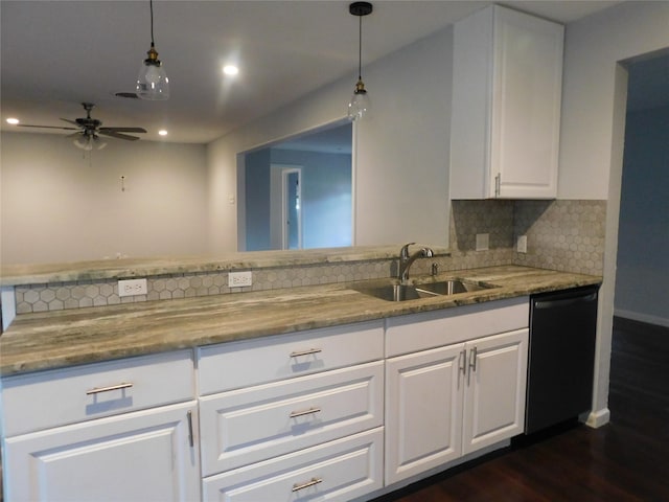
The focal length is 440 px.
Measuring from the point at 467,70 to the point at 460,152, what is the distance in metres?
0.45

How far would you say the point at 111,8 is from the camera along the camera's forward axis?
7.75ft

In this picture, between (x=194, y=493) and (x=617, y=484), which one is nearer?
(x=194, y=493)

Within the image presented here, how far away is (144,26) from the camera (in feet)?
8.48

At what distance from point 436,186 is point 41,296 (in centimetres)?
216

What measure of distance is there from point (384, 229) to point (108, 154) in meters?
5.36

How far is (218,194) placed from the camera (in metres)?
6.98

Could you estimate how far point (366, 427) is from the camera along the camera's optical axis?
1789 mm

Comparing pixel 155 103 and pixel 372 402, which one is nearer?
pixel 372 402

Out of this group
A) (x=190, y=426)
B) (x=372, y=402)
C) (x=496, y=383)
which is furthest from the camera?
(x=496, y=383)

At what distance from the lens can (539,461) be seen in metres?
2.22

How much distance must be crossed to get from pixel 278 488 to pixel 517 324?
4.46ft

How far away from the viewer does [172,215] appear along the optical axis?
7324mm

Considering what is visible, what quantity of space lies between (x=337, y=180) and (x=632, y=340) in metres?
5.63

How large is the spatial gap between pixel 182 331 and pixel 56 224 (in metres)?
6.24

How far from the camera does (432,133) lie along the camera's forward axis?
9.15 feet

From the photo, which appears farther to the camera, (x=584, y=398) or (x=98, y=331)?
(x=584, y=398)

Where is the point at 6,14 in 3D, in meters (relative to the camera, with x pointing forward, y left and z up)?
(2.42, 1.81, 1.31)

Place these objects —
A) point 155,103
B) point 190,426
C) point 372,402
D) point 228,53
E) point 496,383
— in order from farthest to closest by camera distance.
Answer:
point 155,103 > point 228,53 > point 496,383 > point 372,402 > point 190,426

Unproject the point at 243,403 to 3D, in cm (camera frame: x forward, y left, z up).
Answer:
(152, 32, -53)

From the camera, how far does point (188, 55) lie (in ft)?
10.0

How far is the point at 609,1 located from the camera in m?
2.29

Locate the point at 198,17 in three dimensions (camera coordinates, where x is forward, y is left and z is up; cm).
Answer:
(246, 76, 131)
